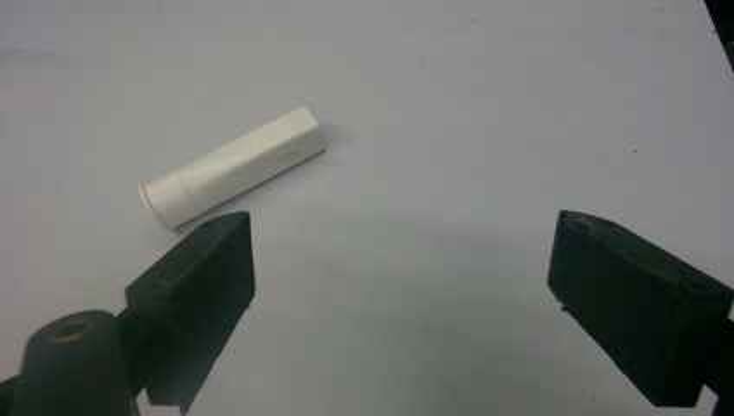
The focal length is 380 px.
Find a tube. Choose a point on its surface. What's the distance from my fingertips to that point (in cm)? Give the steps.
Where the fingertips would meet: at (395, 236), depth ≈ 11.2 cm
Tube: at (234, 169), depth ≈ 17.7 cm
Ahead = object depth − fingertip depth = 17.7 − 11.2 = 6.5 cm
Right of the fingertips ≈ -7.1 cm
Down from the fingertips ≈ -2.7 cm
Distance = √(ahead² + right² + down²) = √(6.5² + (-7.1)² + (-2.7)²) = 10.0 cm
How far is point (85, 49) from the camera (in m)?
0.292
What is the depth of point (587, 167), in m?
0.176
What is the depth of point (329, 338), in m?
0.148
